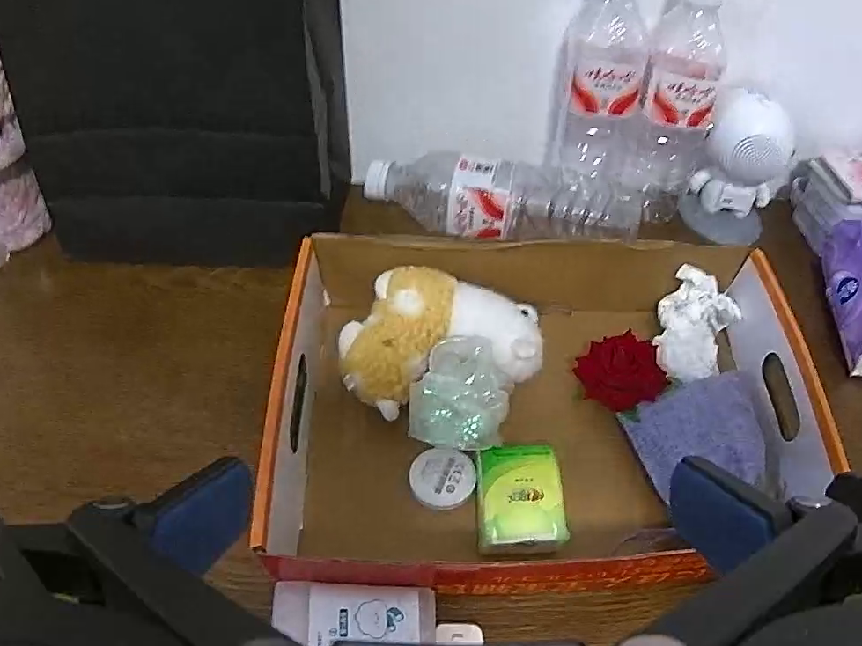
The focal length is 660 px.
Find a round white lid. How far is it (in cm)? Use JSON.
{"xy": [443, 478], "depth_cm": 39.2}
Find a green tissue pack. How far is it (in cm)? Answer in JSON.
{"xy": [522, 500], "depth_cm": 37.1}
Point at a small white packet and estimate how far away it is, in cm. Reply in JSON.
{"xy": [353, 619], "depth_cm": 30.0}
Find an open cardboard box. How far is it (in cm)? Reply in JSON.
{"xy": [283, 416], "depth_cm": 35.4}
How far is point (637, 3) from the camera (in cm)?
46.4
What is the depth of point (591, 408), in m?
0.444
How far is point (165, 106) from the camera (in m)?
0.421
